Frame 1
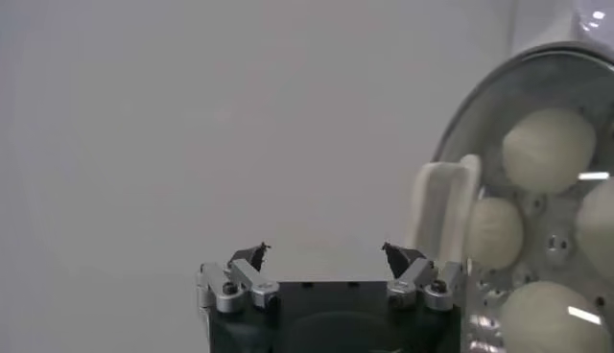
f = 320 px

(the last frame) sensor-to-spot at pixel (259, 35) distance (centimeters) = 62
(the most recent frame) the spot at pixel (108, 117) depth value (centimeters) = 58
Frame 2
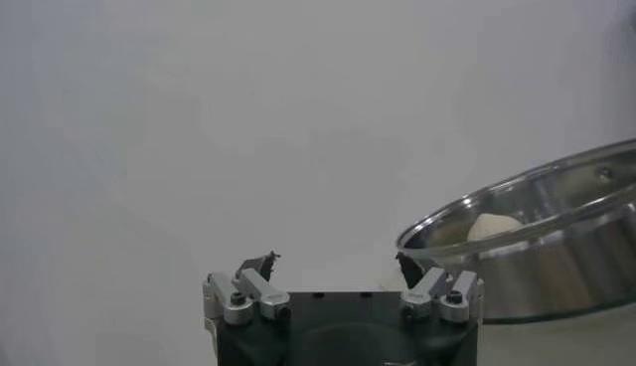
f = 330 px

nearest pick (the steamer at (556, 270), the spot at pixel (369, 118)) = steamer at (556, 270)
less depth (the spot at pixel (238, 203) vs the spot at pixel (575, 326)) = spot at pixel (575, 326)
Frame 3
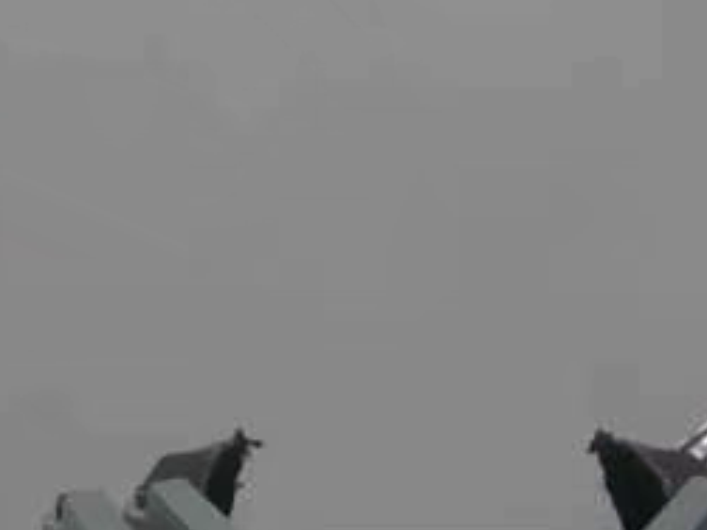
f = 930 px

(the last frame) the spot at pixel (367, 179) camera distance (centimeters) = 68
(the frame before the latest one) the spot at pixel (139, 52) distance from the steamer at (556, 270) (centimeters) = 76
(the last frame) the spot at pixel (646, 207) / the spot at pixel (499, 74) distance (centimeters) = 15
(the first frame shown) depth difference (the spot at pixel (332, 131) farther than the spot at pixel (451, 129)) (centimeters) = 24
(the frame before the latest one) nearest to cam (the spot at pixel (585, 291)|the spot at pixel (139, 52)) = spot at pixel (585, 291)
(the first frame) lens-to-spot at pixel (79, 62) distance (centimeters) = 58
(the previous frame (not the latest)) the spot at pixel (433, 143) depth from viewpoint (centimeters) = 72
